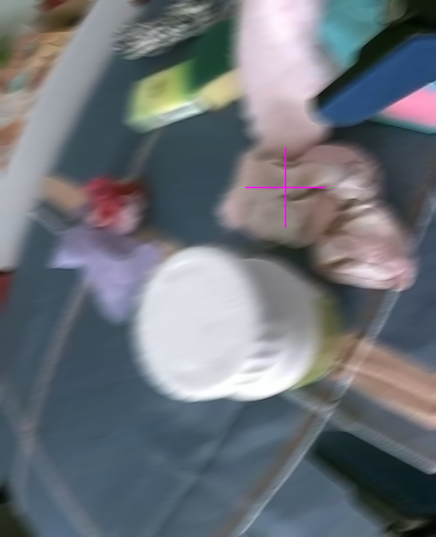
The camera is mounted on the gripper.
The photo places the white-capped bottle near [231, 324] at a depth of 107mm.
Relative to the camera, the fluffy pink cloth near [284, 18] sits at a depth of 123mm.
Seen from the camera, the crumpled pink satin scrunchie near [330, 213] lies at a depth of 172mm.
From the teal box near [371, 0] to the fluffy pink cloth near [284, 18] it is 40mm.
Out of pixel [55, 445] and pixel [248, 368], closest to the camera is pixel [248, 368].
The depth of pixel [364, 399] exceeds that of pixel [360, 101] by 74mm.
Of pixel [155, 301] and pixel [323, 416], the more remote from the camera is pixel [323, 416].
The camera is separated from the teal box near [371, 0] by 110mm.
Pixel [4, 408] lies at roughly 342mm from the camera.
